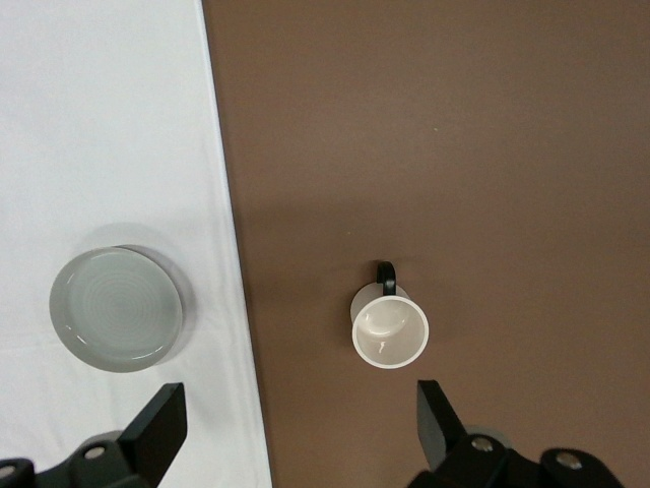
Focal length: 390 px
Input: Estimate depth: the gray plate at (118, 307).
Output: 554 mm.
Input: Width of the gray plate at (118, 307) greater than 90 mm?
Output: yes
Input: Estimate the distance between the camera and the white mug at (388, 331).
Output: I'd estimate 560 mm.
